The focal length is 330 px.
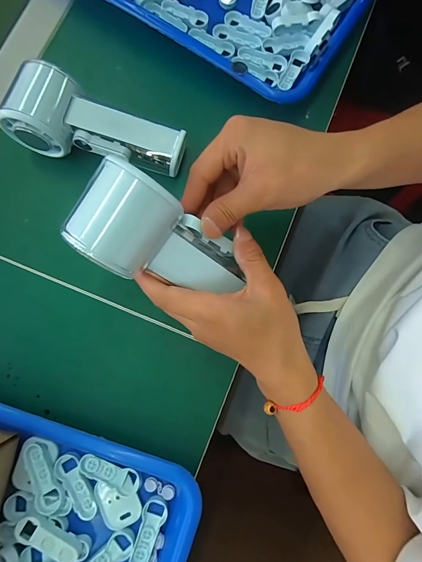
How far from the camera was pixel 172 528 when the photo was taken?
256 mm

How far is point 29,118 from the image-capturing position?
0.258 m

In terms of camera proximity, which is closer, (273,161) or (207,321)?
(273,161)

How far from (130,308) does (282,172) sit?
17.2cm

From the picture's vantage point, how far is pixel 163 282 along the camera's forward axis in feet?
0.754

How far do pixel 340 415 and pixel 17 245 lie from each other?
0.316 meters

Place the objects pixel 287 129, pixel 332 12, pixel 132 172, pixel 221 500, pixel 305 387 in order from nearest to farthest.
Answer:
pixel 132 172, pixel 287 129, pixel 305 387, pixel 332 12, pixel 221 500

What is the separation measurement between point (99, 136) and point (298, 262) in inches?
10.27

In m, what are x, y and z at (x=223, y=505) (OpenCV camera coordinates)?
(0.021, 0.360, 0.528)

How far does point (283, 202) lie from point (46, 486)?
0.276 metres

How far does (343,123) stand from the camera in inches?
26.36

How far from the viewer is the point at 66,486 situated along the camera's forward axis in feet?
0.842

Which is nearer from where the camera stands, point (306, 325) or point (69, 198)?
point (69, 198)

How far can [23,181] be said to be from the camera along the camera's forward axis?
307mm

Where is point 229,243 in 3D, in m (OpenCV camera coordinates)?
(0.015, -0.029, 0.246)

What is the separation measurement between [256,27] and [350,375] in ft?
1.187

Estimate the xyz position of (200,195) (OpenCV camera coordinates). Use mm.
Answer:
(-7, -59, 225)

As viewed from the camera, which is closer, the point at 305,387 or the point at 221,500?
the point at 305,387

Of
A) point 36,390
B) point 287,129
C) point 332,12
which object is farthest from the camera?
point 332,12

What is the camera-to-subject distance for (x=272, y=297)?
22.8 cm

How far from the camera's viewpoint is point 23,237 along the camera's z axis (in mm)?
299

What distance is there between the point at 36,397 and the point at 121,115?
0.825 ft

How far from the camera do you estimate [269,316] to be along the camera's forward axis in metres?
0.224
